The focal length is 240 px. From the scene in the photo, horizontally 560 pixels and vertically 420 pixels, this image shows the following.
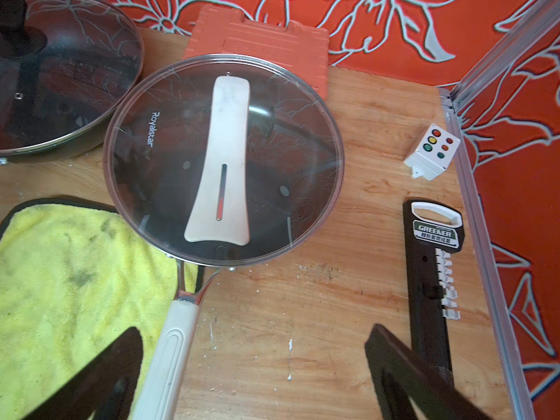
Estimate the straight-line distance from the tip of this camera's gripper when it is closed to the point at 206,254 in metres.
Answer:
0.173

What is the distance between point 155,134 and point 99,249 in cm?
17.2

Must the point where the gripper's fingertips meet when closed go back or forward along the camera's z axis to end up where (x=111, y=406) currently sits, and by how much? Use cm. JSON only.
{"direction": "back", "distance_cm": 1.9}

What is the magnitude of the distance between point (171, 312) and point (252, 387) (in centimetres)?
14.8

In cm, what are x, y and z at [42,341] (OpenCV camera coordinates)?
(-28.9, 14.9, 25.9)

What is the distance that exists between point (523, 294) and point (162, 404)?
1.792 ft

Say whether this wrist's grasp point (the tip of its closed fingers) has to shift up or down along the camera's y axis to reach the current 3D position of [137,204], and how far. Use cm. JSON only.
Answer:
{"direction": "up", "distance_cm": 5.4}

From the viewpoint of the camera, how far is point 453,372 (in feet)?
1.119

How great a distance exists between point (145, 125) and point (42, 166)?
0.197m

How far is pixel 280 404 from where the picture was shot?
0.942 ft

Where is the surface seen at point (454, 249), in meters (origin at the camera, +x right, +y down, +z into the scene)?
(0.268, 0.057, 0.397)

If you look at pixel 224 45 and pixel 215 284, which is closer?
pixel 215 284

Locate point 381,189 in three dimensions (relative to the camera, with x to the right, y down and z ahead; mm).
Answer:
(176, -34, 434)

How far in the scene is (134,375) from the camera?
0.086 metres

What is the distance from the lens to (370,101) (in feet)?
1.686

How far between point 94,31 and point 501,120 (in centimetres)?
79.1

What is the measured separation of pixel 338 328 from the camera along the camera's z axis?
33.3 cm

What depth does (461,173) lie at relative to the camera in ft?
1.656

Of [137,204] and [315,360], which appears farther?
[315,360]

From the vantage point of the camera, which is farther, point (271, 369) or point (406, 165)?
point (406, 165)

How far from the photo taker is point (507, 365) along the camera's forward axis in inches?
15.13

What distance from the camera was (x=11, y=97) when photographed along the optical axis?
348mm

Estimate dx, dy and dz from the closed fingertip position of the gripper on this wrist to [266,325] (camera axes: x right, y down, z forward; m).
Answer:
(-0.010, 0.095, 0.221)

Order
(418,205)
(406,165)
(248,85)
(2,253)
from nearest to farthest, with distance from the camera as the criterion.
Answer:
(248,85) < (2,253) < (418,205) < (406,165)

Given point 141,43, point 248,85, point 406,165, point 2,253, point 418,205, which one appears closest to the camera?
point 248,85

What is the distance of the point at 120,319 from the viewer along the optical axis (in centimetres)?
28.5

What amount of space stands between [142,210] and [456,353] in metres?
0.449
